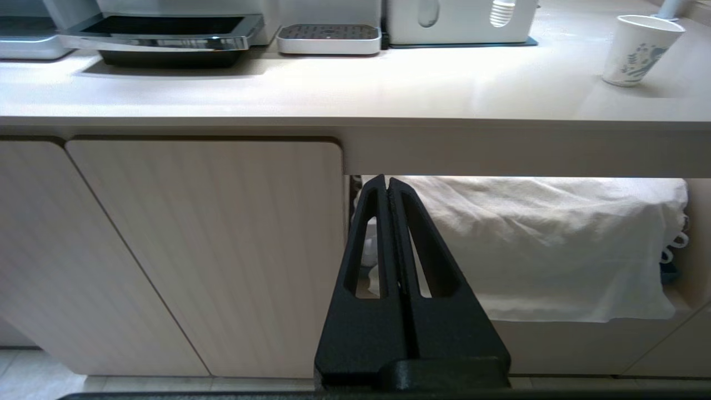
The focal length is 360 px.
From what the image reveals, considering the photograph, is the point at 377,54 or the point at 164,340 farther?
the point at 164,340

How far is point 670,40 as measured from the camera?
20.25 inches

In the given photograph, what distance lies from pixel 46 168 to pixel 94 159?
8.5 centimetres

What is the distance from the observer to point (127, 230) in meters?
0.64

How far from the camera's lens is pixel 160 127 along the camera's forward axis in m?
0.51

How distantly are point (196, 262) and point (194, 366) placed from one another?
0.53 m

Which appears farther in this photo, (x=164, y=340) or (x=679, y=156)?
(x=164, y=340)

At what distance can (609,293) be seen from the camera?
82.3 cm

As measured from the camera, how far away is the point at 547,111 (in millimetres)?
508

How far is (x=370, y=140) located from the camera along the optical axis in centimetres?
51.9

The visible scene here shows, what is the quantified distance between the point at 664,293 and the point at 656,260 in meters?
0.13

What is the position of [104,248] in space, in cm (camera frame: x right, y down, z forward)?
(-47.3, 8.3, 68.3)

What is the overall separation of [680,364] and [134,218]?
1433 mm

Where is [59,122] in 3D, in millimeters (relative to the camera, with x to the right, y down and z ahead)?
(-410, -114, 501)

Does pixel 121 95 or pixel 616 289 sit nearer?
pixel 121 95

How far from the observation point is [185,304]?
0.81m

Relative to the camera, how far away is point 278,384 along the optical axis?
1.09m

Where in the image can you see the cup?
(639,51)
